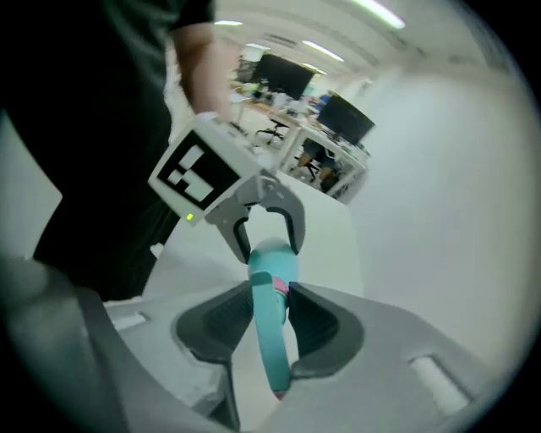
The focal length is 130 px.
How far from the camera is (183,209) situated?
10.7 cm

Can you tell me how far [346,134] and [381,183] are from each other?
69.0cm

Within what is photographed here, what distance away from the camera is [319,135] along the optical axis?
1.159 m

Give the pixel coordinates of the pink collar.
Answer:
[280,287]

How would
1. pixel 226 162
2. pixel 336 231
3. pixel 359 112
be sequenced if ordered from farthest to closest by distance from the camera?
pixel 359 112, pixel 336 231, pixel 226 162

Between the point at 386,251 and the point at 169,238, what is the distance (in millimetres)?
1373

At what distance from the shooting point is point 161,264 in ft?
0.720

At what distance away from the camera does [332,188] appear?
66.35 inches

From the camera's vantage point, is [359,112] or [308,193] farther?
[359,112]

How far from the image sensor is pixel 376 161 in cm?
124.5

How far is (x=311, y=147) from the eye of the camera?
5.081ft

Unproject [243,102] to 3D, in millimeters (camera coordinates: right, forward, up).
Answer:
(-300, 1029, 1171)

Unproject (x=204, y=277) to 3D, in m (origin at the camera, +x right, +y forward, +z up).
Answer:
(-0.149, 0.244, -0.134)

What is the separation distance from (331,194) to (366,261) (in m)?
1.060

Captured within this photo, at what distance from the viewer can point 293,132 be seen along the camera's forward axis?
121.9cm

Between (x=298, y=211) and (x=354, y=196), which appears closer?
(x=298, y=211)

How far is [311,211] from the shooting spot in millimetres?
482

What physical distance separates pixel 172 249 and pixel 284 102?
62.02 inches
